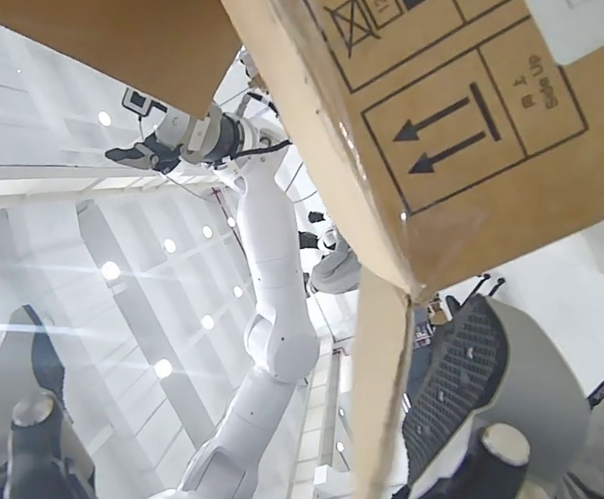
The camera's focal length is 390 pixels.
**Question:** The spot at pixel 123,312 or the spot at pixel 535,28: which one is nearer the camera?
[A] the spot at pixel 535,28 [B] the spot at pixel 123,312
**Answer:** [A]

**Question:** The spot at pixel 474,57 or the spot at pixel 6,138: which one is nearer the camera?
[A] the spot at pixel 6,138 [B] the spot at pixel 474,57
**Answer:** [B]

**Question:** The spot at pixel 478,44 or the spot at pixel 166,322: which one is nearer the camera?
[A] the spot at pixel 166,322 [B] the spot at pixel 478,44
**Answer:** [B]

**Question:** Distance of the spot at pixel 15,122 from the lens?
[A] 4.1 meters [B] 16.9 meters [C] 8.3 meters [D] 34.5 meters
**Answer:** [A]

